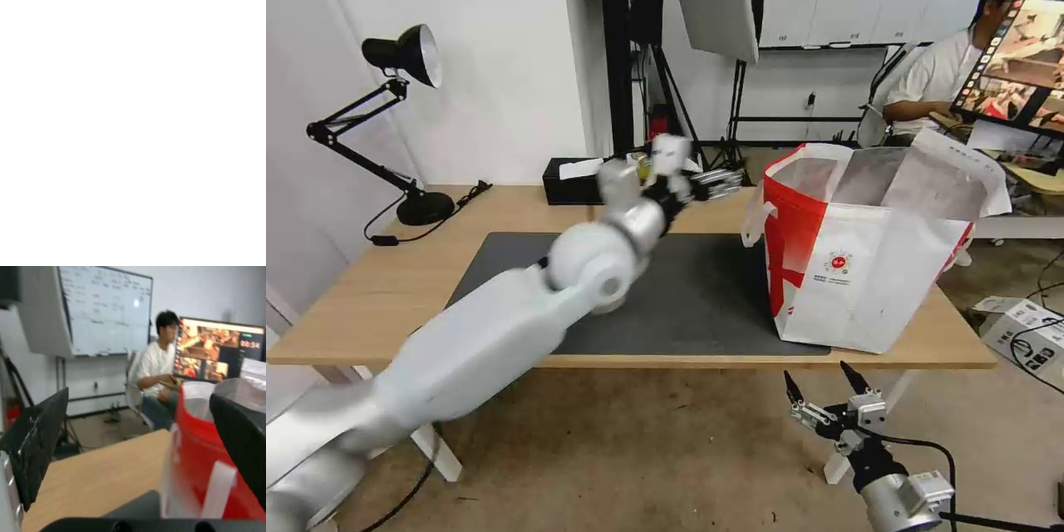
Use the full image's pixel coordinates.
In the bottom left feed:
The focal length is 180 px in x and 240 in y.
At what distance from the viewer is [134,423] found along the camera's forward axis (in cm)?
310.4

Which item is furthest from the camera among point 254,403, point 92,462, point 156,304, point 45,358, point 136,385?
point 156,304

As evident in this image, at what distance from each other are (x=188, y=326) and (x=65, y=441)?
68.99 inches

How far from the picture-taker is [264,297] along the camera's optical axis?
5.315 meters

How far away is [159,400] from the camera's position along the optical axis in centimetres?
206.6

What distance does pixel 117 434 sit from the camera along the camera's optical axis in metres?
2.761

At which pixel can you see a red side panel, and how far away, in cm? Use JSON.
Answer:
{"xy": [199, 451], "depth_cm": 25.4}

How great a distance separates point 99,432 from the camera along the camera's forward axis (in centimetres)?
274.9

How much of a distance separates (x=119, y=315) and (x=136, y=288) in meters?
0.454

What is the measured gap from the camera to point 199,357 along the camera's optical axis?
1.471 meters

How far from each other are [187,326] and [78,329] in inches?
66.17

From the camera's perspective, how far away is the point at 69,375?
282.5 cm

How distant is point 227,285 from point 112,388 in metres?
3.345

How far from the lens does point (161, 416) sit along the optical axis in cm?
187.9

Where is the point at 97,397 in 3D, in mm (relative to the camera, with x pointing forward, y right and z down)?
(3161, -615, -26)

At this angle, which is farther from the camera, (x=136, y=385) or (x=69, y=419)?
(x=69, y=419)

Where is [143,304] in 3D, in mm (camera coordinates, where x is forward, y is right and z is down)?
(3154, 176, -1219)

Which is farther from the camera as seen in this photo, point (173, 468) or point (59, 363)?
point (59, 363)
